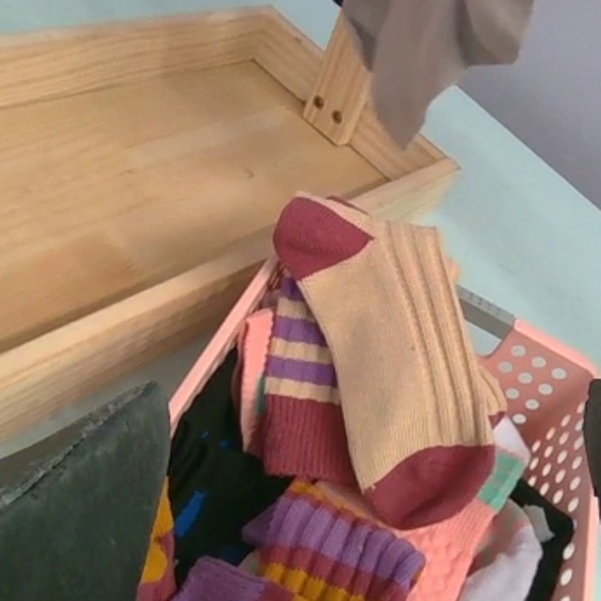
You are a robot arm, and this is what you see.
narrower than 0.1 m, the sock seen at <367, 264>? yes
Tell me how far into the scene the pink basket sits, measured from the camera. 0.466 m
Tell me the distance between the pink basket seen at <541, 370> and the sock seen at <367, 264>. 0.144 m
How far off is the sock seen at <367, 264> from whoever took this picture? 0.391 m
